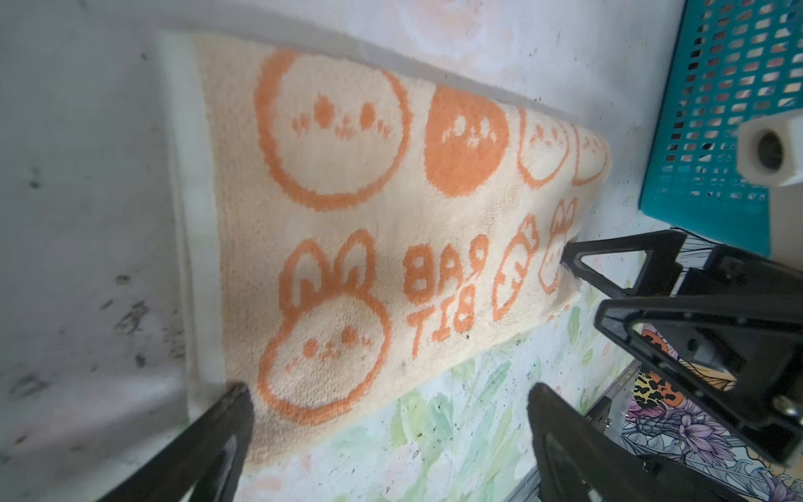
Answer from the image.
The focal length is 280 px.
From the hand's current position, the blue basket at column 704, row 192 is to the right.
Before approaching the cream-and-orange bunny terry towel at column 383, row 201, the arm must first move 0.2 centimeters to the left and 5.4 centimeters up.
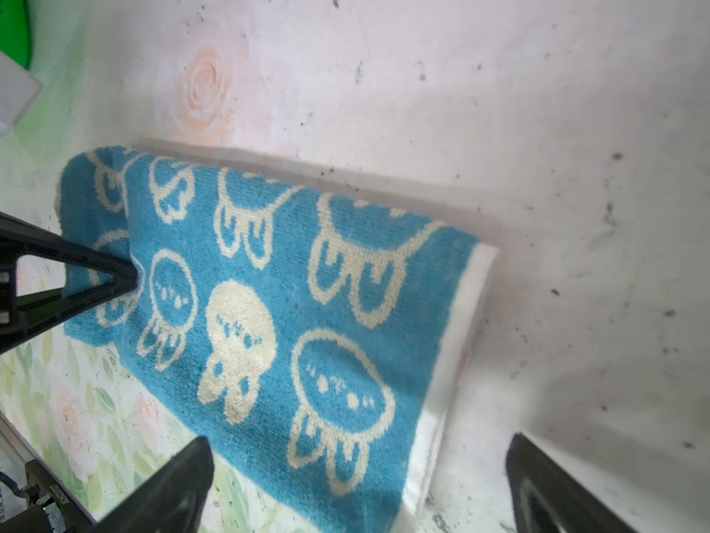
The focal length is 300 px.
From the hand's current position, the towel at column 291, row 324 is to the left.
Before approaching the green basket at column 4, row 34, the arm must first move 28.5 centimeters to the left and 14.7 centimeters up.
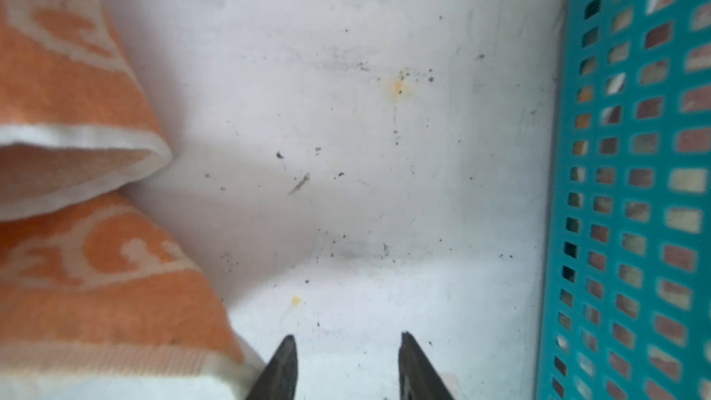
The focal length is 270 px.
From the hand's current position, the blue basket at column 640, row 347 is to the right.
